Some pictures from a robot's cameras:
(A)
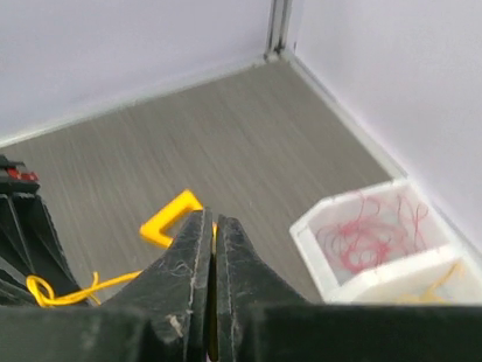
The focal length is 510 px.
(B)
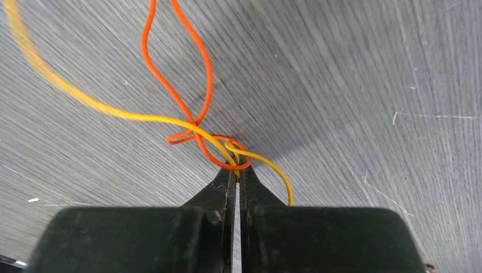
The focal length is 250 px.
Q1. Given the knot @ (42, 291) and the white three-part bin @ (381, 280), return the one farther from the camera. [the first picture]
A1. The white three-part bin

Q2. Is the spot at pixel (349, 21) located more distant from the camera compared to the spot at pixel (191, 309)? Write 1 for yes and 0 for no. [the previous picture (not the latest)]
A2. 1

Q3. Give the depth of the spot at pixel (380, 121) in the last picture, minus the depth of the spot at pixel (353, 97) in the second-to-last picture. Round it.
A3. -30 in

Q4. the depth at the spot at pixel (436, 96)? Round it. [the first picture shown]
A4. 28 in

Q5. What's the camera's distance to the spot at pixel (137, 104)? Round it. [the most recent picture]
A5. 5 in

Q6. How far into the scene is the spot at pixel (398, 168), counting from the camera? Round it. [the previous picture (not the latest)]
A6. 33 in

